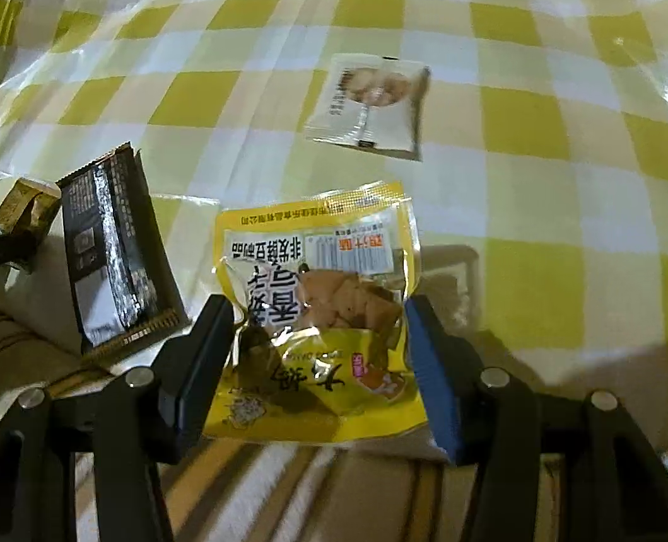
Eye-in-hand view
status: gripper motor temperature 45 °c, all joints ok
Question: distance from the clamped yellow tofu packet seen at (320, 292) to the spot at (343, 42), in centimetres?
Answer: About 21.1 cm

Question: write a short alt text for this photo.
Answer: a black gripper reaches around a snack packet on a checked table covering, with other small packets nearby.

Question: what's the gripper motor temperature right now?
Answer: 45 °c

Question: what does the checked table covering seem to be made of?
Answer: it looks like shiny, thin plastic.

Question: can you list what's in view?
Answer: there are a few snack packets, a checked table covering, some striped fabric and two black gripper fingers.

